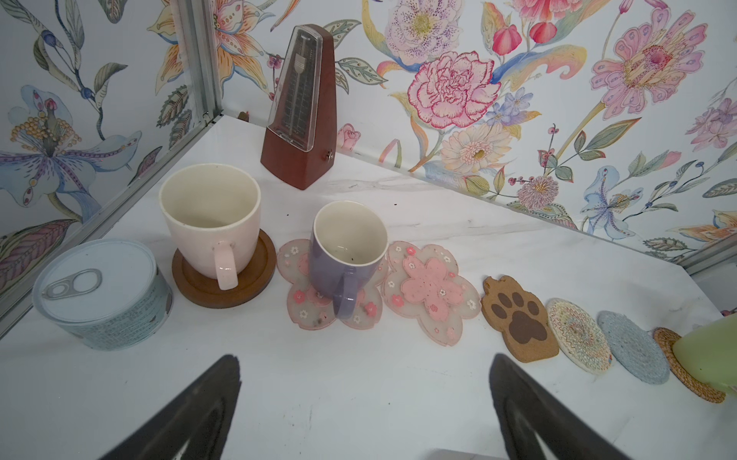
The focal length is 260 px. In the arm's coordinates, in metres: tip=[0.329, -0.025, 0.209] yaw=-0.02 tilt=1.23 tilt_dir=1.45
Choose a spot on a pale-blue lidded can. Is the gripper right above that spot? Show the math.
Pale-blue lidded can: at (99, 294)
Spot straight below the gripper: (303, 439)
Gap right in the picture ≈ -0.181 m
Gap up in the picture ≈ 0.078 m
Picture right, in the arm's axes = (cos(yaw), sin(yaw)) = (cos(-0.02), sin(-0.02)) = (1.000, -0.020)
Picture up, in the arm's axes = (-sin(yaw), cos(yaw)) = (0.020, 1.000)
Move = gap right · picture right + gap up · picture up = -0.181 · (1.000, -0.020) + 0.078 · (0.020, 1.000) = (-0.179, 0.082) m
Target = tip + move = (0.329, -0.025) + (-0.179, 0.082) = (0.150, 0.057) m
Length of the move = √((-0.179)² + 0.082²) = 0.197 m
Lined up (within 0.02 m)? 0.197 ≥ 0.02, so no
